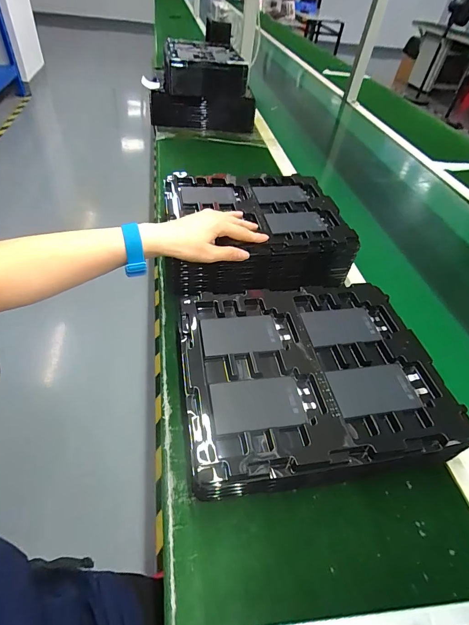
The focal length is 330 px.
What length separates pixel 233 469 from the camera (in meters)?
0.288

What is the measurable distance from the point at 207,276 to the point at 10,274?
0.783 ft

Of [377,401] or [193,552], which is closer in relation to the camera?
[193,552]

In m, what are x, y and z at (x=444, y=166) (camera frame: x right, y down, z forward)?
(0.603, -0.420, 0.961)

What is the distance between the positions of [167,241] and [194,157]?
2.084 feet

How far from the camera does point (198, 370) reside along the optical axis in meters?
0.356

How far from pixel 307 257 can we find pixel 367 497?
0.303 meters

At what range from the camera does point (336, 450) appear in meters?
0.306

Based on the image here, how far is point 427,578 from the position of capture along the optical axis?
11.87 inches

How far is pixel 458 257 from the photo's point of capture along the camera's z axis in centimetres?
111.8

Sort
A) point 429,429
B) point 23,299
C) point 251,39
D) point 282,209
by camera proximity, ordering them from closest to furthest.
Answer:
point 429,429
point 23,299
point 282,209
point 251,39

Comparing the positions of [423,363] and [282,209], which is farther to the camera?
[282,209]

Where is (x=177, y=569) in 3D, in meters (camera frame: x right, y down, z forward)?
(-0.048, 0.214, 0.285)

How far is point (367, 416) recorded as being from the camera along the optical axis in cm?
33.7

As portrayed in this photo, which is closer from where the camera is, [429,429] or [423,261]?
[429,429]

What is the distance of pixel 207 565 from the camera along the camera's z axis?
289 mm

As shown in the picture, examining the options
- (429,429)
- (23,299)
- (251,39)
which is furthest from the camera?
(251,39)

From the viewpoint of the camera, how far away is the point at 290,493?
33.4cm

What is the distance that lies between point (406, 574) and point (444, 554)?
4.4 cm

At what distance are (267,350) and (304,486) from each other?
14.0 centimetres

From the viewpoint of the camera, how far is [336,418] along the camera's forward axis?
327mm

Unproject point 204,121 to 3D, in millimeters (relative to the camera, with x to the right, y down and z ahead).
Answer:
(-88, -558, 954)

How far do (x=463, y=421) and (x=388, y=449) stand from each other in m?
0.091
